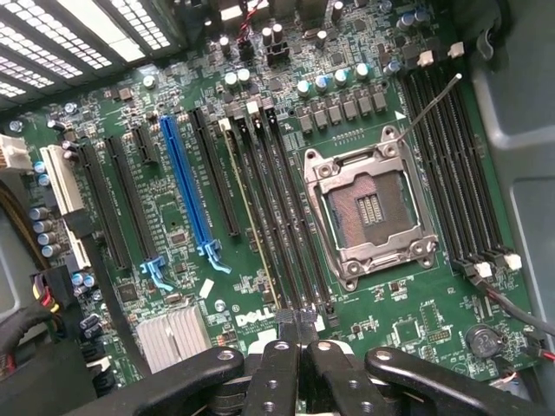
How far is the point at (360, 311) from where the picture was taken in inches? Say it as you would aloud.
Nine inches.

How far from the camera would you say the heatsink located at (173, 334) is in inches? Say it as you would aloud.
Nine inches.

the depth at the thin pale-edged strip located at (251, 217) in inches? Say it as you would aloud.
Nine inches.

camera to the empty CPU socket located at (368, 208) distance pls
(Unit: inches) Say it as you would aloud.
Nine inches.

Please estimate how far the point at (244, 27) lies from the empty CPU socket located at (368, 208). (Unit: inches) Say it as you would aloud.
Six inches.

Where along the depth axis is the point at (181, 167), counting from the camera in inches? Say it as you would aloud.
Nine inches.

